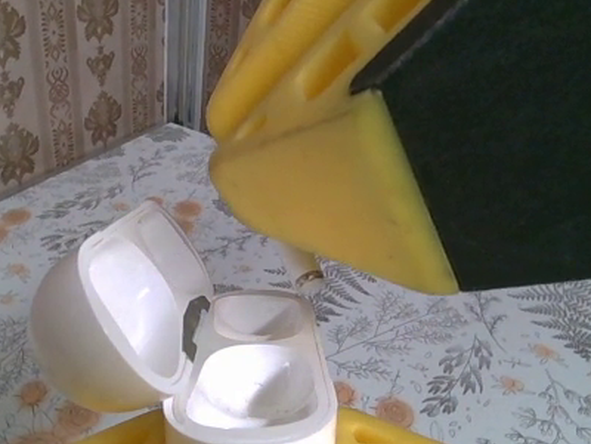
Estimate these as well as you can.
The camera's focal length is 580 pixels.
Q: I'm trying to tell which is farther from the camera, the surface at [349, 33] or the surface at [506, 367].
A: The surface at [506, 367] is more distant.
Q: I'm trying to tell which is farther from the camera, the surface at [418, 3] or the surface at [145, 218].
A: The surface at [145, 218] is more distant.
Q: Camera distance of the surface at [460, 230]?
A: 7.7 cm.
